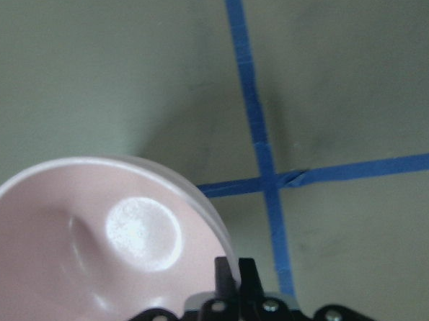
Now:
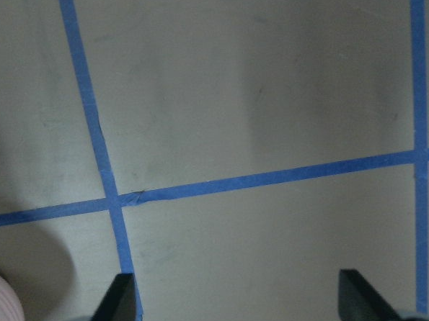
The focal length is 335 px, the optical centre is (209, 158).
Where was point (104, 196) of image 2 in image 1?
[258, 174]
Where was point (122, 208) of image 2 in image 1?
[280, 189]
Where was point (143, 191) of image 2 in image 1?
[307, 170]
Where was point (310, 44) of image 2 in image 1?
out of view
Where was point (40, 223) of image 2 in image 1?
hidden
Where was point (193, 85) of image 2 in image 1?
[382, 28]
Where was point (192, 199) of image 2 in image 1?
[371, 178]
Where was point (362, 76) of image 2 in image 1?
out of view
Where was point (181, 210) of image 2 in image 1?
[355, 192]
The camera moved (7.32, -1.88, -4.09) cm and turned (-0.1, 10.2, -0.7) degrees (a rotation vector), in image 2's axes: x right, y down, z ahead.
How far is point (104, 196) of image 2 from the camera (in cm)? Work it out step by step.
Same point in image 1: (258, 174)
Lens distortion: small
Without the rotation = (258, 174) rotated by (0.1, -10.2, 0.7) degrees = (198, 173)
Shift in x = 198 - 104 = 94 px
Pixels from centre = 198 - 209 = -11 px
Depth = (focal length × move right - pixels from centre × move ahead) / shift = (335 × 7.32 - (-11) × (-4.09)) / 94 = (2452.2 - 44.99) / 94 = 2407.21 / 94 = 25.6 cm
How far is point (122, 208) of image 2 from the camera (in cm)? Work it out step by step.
Same point in image 1: (280, 189)
Lens distortion: small
Without the rotation = (280, 189) rotated by (0.1, -10.2, 0.7) degrees = (219, 188)
Shift in x = 219 - 122 = 97 px
Pixels from centre = 219 - 209 = 10 px
Depth = (focal length × move right - pixels from centre × move ahead) / shift = (335 × 7.32 - 10 × (-4.09)) / 97 = (2452.2 - (-40.9)) / 97 = 2493.1 / 97 = 25.7 cm
